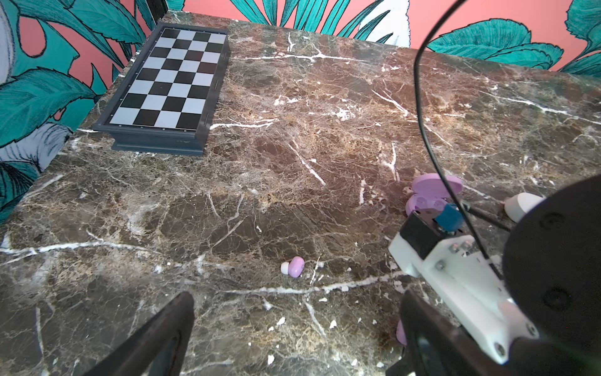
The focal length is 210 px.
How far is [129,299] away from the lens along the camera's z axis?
21.6 cm

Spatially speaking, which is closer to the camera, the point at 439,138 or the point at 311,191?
the point at 311,191

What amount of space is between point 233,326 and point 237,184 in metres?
0.155

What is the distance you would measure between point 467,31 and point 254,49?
508mm

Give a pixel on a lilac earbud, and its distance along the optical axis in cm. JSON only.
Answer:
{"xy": [293, 266], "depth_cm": 23.3}

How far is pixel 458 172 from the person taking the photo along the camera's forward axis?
336 millimetres

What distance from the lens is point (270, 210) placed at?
277mm

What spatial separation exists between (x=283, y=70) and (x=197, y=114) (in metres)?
0.207

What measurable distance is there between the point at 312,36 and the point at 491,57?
18.51 inches

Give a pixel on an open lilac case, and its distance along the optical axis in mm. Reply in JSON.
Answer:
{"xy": [432, 195], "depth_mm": 285}

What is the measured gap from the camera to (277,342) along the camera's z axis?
0.211 metres

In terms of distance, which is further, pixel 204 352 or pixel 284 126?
pixel 284 126

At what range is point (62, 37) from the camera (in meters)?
0.320

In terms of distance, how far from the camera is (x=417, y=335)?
8.3 centimetres

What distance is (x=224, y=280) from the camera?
233 mm

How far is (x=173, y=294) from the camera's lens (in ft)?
0.730

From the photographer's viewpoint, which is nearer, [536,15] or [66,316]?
[66,316]

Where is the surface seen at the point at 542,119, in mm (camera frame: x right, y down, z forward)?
(496, -115, 420)

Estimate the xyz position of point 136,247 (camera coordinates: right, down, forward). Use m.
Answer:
(-0.180, 0.071, 0.241)
